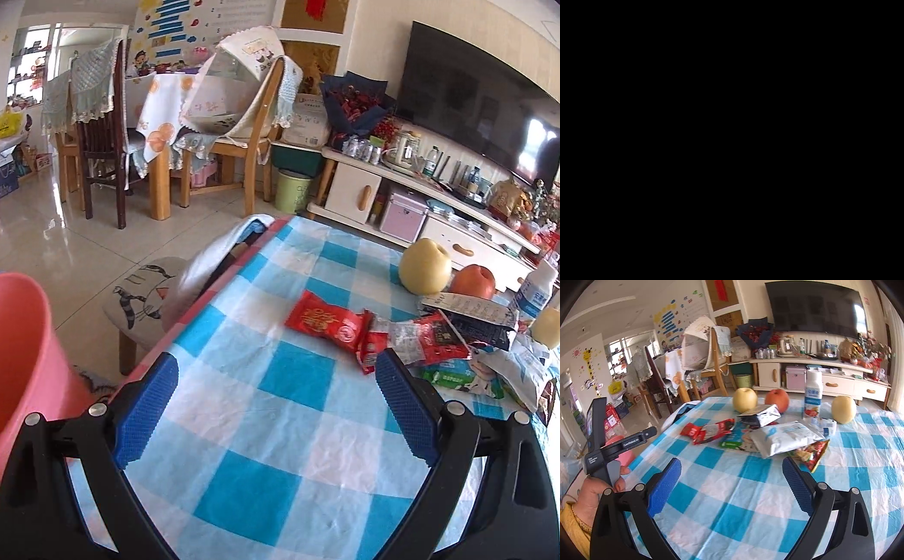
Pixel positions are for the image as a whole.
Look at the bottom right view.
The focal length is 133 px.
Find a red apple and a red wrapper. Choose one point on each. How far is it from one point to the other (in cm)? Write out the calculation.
Red apple: pixel (777, 399), depth ~ 35.4 cm
Red wrapper: pixel (691, 430), depth ~ 36.4 cm
Difference across the image ~ 25.7 cm
Depth difference = 36.4 - 35.4 = 1.0 cm
Total distance = sqrt(difference across the image**2 + depth difference**2) = sqrt(25.7**2 + 1.0**2) = 25.7 cm
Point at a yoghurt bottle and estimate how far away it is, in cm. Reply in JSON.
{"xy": [813, 394], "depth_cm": 28.2}
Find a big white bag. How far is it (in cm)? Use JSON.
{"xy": [784, 436], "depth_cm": 23.2}
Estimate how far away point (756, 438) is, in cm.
25.5
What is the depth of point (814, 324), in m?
0.967
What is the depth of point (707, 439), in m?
0.317
